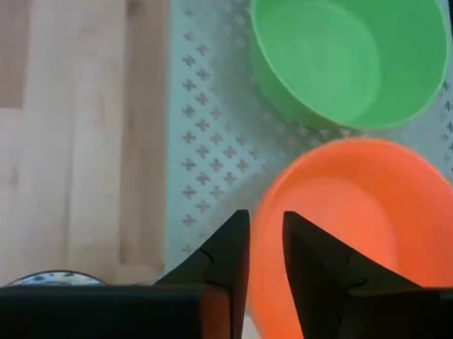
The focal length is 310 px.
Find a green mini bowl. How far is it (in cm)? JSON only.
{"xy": [348, 51], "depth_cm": 20.4}
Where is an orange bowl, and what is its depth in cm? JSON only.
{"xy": [360, 186], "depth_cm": 17.3}
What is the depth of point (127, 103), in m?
0.307
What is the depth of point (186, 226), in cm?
17.2
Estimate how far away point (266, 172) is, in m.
0.186
